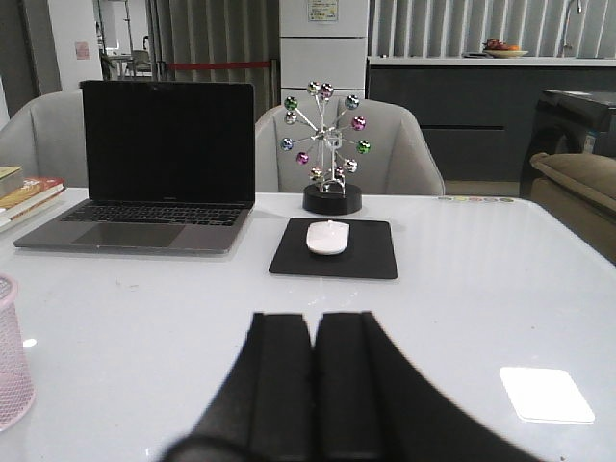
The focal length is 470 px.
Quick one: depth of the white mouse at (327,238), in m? 0.643 m
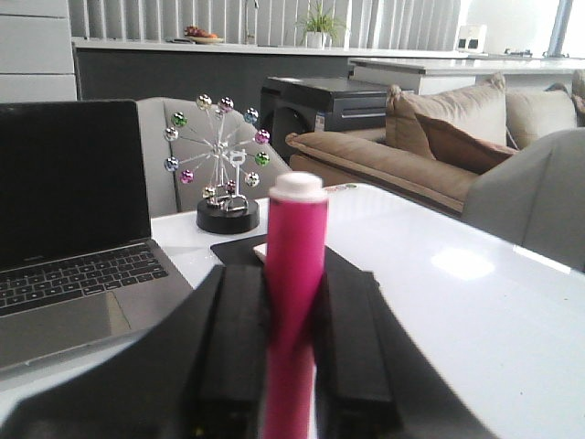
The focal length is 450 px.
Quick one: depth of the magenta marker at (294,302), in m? 0.107 m
